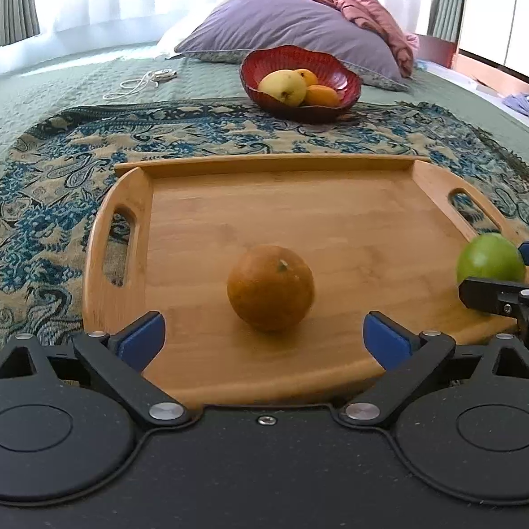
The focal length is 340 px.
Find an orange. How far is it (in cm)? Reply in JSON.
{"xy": [270, 287], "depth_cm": 18.3}
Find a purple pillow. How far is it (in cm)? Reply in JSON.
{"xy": [295, 26], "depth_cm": 82.9}
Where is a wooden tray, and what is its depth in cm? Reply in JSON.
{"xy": [268, 201], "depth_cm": 31.3}
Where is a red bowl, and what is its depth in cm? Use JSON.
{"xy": [340, 80], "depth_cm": 57.4}
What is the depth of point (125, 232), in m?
0.270
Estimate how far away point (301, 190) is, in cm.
33.4
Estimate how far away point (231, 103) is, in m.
0.541
